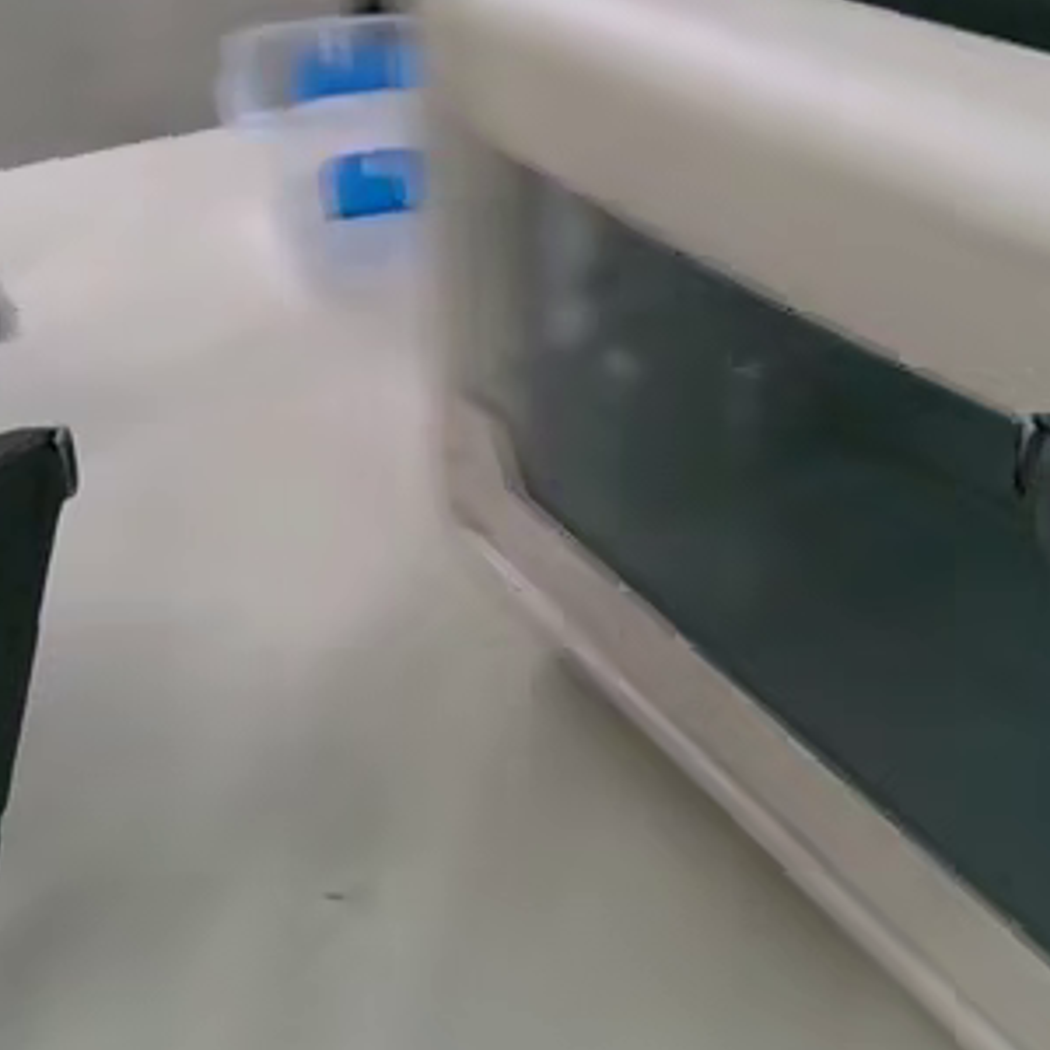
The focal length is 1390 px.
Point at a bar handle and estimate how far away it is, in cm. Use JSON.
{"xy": [964, 176], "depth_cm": 14.3}
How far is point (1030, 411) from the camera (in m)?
0.143
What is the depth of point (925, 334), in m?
0.155
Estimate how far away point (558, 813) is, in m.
0.295
